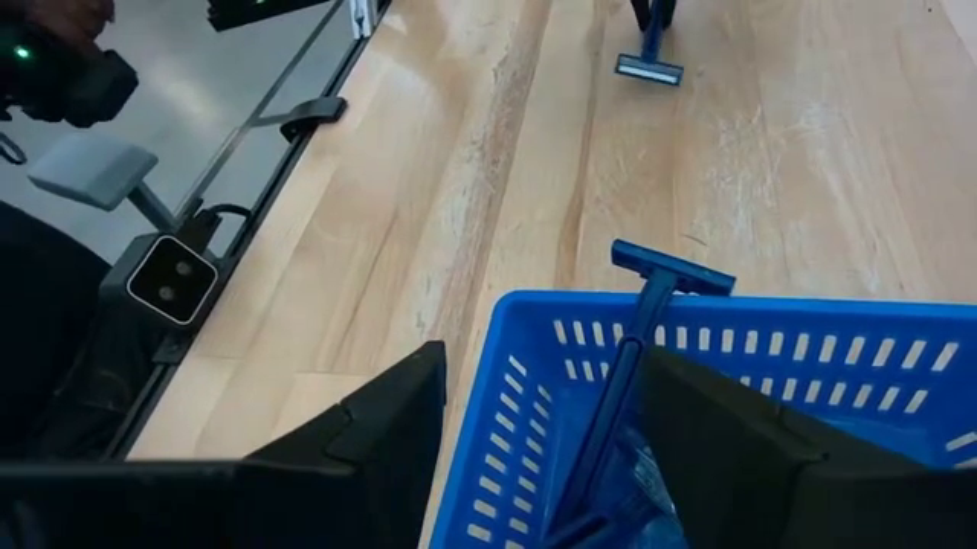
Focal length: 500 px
Prompt: Relative to the gripper's current aim, how far over and up or down is the blue bin seen at (863, 363)?
Response: 103 millimetres right, 22 millimetres down

Prompt: In the direction the gripper is pointing, how far off is the blue bin seen at (863, 363)?
Response: about 35 millimetres

